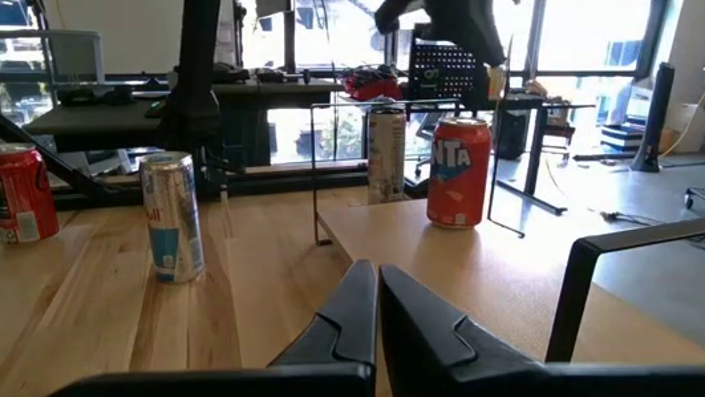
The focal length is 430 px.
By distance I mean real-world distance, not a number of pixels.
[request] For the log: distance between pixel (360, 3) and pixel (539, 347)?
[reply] About 356.2 centimetres.
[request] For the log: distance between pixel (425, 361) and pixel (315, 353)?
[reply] About 1.7 centimetres.
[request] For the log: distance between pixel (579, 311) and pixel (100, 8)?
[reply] About 366.9 centimetres.
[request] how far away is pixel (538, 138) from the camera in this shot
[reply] Roughly 340.9 centimetres from the viewpoint.
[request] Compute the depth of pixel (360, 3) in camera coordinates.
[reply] Approximately 346.4 centimetres.
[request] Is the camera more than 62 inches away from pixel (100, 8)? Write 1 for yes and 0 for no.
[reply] 1
